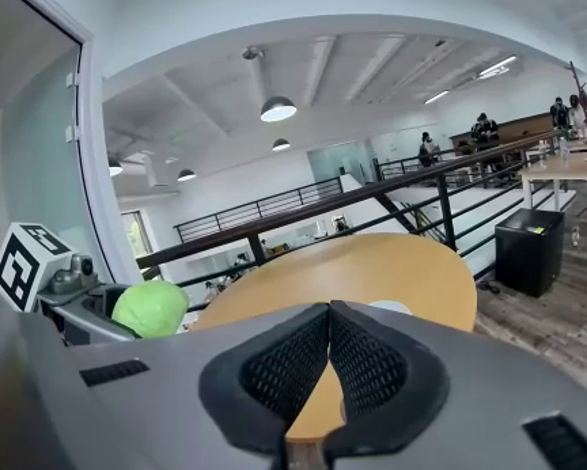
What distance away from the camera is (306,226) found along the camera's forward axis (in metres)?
7.115

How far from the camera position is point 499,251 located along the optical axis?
1050 mm

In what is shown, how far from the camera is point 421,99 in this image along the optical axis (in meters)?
6.003

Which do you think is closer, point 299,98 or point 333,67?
point 333,67

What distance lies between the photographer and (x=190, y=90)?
353.4 centimetres

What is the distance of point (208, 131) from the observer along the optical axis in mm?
5748

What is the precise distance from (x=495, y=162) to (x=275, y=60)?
5.035 m

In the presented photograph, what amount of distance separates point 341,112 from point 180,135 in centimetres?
535.9

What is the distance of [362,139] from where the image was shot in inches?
258.15

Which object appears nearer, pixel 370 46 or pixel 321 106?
pixel 370 46

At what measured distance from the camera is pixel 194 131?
18.050 feet

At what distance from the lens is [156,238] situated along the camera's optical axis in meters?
6.224

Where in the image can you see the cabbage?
(148,310)

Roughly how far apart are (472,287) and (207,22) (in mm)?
1854

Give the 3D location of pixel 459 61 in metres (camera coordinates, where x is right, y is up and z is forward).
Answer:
(4.606, 4.842, 3.315)

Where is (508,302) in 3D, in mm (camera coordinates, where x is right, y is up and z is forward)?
(1419, -546, 942)

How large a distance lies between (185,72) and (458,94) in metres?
8.158

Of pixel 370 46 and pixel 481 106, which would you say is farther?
pixel 481 106
